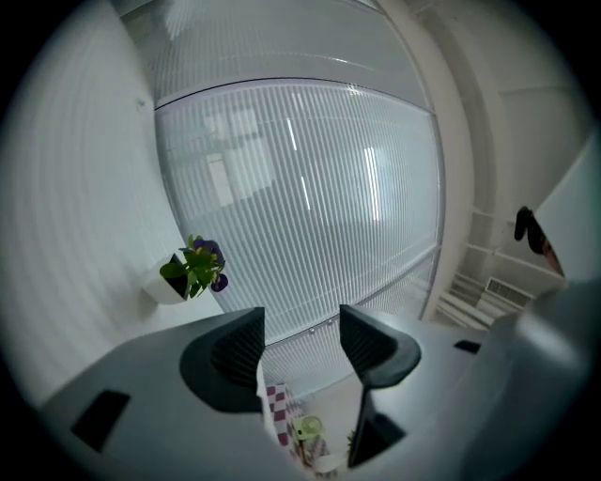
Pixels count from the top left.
Operator: Find which of pixel [411, 140] and pixel [238, 235] lies farther from the camera.
Robot: Pixel [411, 140].
Operator: What's the camera depth reading for pixel [398, 287] in inches?
Robot: About 30.4 inches.
Operator: How much further away from here is pixel [420, 209] than pixel [284, 125] in inches?
Robot: About 11.2 inches.
